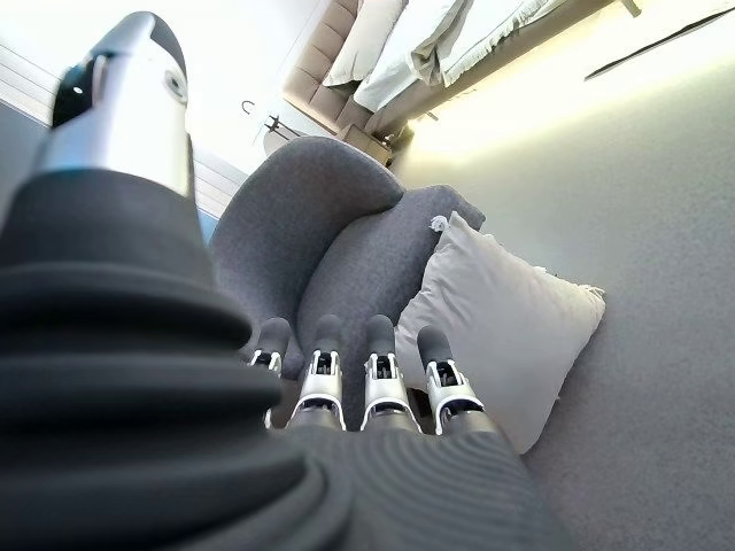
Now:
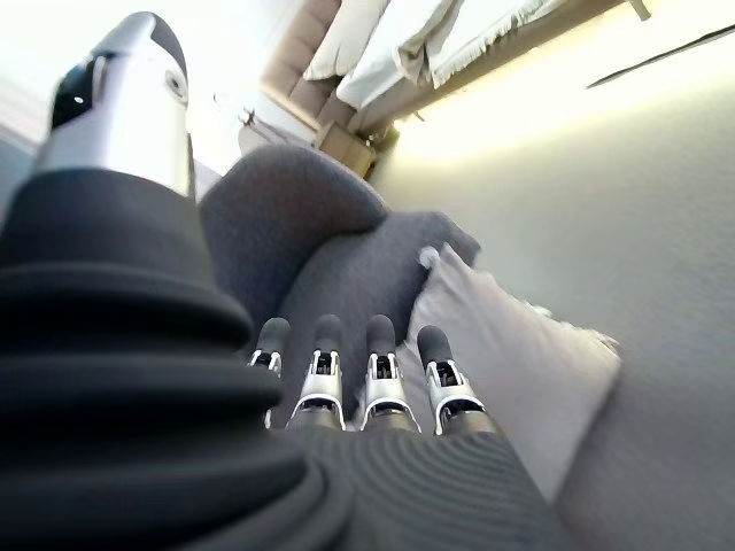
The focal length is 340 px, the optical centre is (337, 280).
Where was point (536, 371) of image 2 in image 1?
[528, 306]
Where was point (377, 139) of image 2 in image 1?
[393, 139]
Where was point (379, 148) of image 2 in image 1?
[395, 147]
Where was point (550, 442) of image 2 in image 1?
[542, 367]
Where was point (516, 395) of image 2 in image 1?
[511, 326]
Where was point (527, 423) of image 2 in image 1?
[521, 350]
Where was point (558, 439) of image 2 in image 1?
[549, 364]
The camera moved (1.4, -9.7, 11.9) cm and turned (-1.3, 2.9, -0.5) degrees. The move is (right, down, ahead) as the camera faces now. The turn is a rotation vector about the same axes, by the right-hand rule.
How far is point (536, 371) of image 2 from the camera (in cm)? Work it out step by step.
Match in image 1: (528, 306)
Lens distortion: small
Corrected for the turn = (528, 306) rotated by (1.3, -2.9, 0.5) degrees = (506, 299)
Parallax in y = 299 - 371 = -72 px
Pixels from centre = 299 - 280 = 19 px
Depth = (focal length * move down - pixels from centre * move ahead) / parallax = (340 * (-9.7) - 19 * 11.9) / (-72) = (-3298 - 226.1) / (-72) = -3524.1 / (-72) = 48.9 cm
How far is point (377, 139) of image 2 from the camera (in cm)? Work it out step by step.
Match in image 1: (393, 139)
Lens distortion: small
Corrected for the turn = (393, 139) rotated by (1.3, -2.9, 0.5) degrees = (377, 131)
Parallax in y = 131 - 139 = -8 px, too small to triangulate
Depth ~ 197.5 cm
